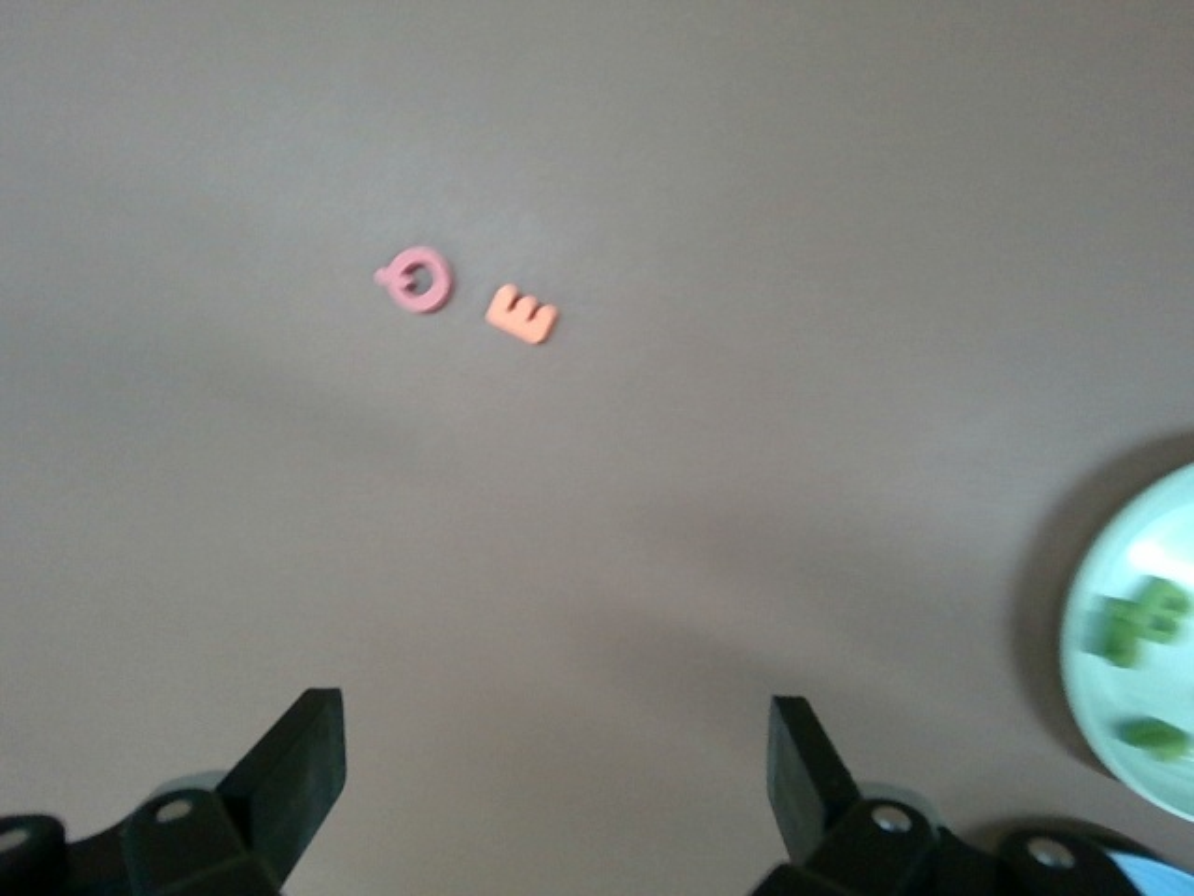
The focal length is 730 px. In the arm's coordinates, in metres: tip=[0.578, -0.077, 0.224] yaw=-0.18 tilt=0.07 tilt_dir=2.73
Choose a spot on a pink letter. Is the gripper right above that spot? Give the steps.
Pink letter: at (415, 280)
Where the gripper would land: (612, 539)
Offset right in the picture ≈ -0.102 m
Offset up in the picture ≈ 0.142 m
Picture right, in the arm's axes = (cos(yaw), sin(yaw)) = (cos(-0.18), sin(-0.18)) = (0.984, -0.179)
Picture up, in the arm's axes = (-sin(yaw), cos(yaw)) = (0.179, 0.984)
Move = offset right × picture right + offset up × picture up = -0.102 × (0.984, -0.179) + 0.142 × (0.179, 0.984) = (-0.075, 0.158) m
Goal = tip + move = (0.578, -0.077) + (-0.075, 0.158) = (0.503, 0.081) m
Distance to move = √((-0.075)² + 0.158²) = 0.175 m
Lined up (within 0.02 m)? 0.175 ≥ 0.02, so no
